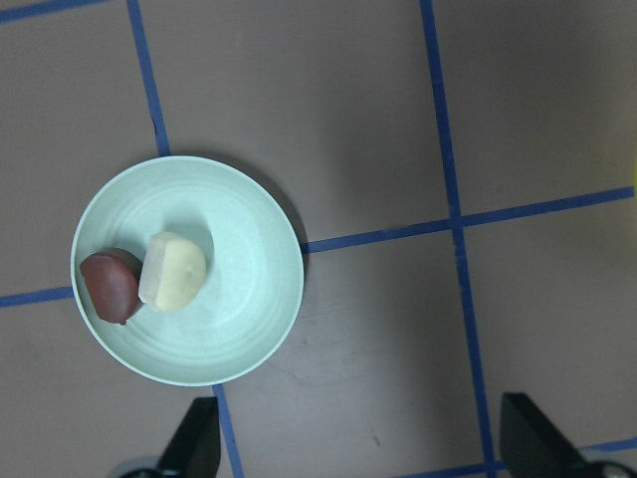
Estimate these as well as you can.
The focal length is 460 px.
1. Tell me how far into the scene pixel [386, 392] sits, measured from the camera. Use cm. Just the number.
43.7
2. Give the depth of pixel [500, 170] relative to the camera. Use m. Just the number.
0.405
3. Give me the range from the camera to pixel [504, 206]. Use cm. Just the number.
40.9
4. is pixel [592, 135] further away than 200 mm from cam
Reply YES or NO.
YES
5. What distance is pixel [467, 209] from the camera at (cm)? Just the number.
41.0
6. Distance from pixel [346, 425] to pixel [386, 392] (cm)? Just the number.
5.1
